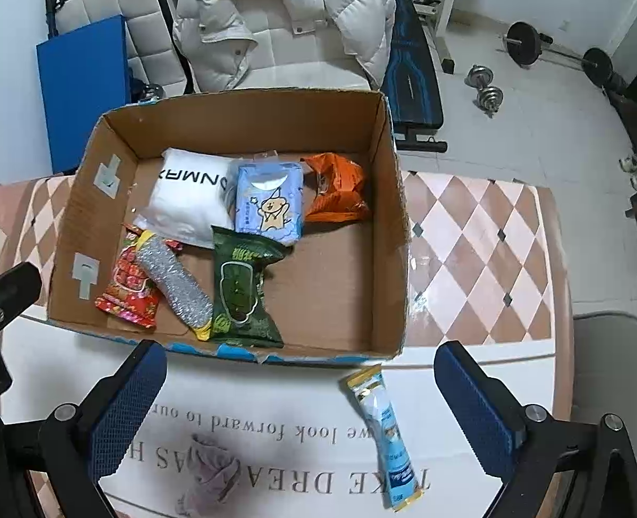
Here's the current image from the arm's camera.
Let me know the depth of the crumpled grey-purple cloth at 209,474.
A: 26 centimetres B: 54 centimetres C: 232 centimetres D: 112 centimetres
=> A
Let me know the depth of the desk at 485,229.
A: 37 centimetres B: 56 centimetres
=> A
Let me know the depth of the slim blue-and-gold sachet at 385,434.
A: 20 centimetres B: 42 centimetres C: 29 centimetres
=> C
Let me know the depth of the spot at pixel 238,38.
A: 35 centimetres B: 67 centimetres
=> B
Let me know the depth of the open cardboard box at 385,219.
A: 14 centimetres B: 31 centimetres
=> B
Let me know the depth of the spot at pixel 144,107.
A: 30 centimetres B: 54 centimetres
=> A
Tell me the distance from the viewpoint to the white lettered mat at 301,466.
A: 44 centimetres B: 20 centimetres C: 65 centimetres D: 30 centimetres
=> D
